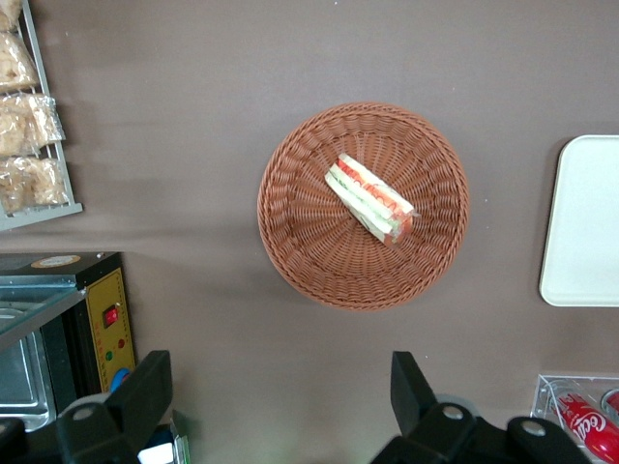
### What lateral offset do the fingertips have to make up to be aligned with the sandwich at pixel (369, 199)?
right by 3.4 in

### Is the robot's tool lined up with the basket at pixel (301, 243), allowing 2 in of error? (Y/N)
Y

### What is the remaining forward travel for the fingers to reach the sandwich at pixel (369, 199)?
12.8 in

### What's the forward offset of the basket at pixel (301, 243) from the fingertips along the tool axis?
16.4 in

### The sandwich at pixel (369, 199): does the gripper go up or down in its camera picture to point straight at it?
up

